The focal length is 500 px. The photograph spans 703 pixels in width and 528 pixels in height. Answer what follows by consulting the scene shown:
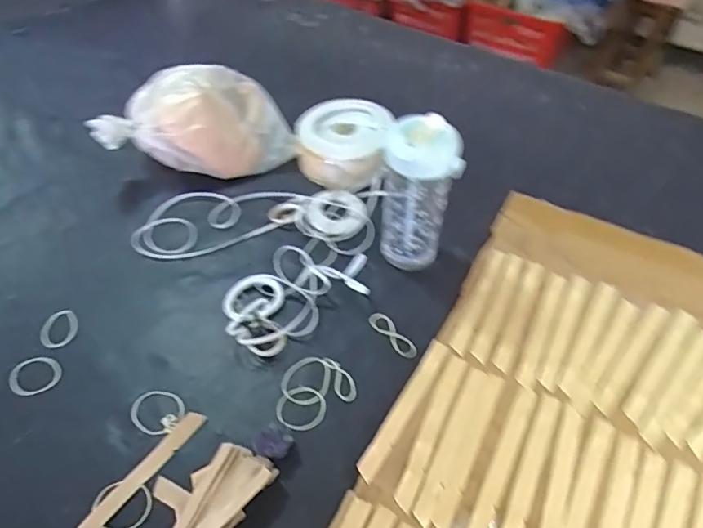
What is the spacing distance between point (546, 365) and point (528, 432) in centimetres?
9.4

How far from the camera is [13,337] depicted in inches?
25.30

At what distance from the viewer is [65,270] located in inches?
28.24

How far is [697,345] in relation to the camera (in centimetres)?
63.1

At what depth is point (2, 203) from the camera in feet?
2.60

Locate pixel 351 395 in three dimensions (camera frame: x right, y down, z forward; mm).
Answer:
(0, 156, 598)

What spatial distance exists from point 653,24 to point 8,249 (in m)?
2.58

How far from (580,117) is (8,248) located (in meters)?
1.01

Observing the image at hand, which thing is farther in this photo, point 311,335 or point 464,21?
point 464,21

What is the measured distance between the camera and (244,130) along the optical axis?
817 mm

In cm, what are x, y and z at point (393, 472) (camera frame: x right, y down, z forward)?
(4.4, 21.7, 52.6)

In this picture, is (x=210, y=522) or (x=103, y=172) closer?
(x=210, y=522)

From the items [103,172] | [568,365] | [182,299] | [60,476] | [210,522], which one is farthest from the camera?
[103,172]

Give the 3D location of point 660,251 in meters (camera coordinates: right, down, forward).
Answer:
(0.449, -0.018, 0.730)

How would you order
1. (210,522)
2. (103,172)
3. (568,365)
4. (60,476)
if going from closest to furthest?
(210,522) < (60,476) < (568,365) < (103,172)

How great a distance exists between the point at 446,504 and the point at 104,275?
21.31 inches

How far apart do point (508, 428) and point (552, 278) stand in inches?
9.55

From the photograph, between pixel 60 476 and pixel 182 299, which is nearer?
pixel 60 476

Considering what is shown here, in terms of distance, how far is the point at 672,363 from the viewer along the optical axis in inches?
24.22

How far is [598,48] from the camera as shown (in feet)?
7.57

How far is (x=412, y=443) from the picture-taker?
0.55 m

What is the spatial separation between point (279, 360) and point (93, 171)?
0.49m

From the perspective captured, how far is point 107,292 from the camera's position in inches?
27.06
